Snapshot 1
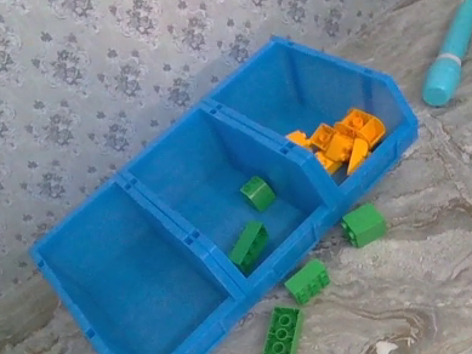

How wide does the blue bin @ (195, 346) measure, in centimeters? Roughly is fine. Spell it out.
twenty-five centimetres

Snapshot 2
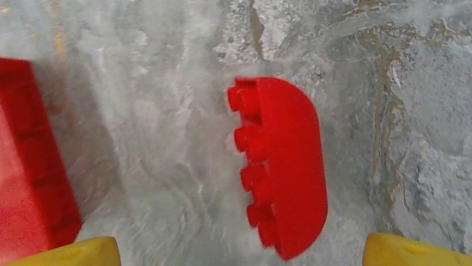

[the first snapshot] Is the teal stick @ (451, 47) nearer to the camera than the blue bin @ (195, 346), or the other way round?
the blue bin

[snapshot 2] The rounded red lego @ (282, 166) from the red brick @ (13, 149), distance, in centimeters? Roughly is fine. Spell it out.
eight centimetres

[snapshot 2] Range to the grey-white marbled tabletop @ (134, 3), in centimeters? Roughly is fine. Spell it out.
twelve centimetres

